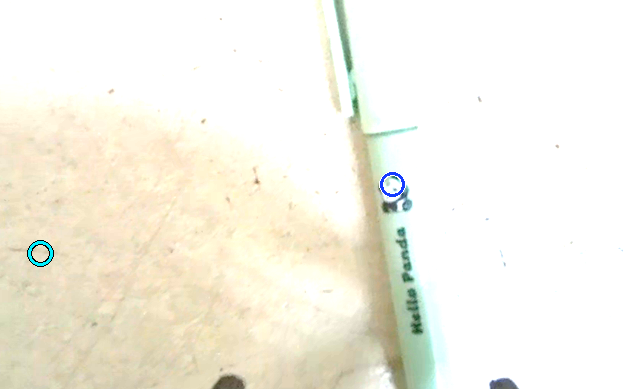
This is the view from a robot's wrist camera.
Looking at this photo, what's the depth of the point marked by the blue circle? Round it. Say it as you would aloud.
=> Eleven centimetres
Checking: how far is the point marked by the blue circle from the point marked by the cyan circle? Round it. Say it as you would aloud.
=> Seven centimetres
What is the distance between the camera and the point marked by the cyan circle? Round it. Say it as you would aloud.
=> Eleven centimetres
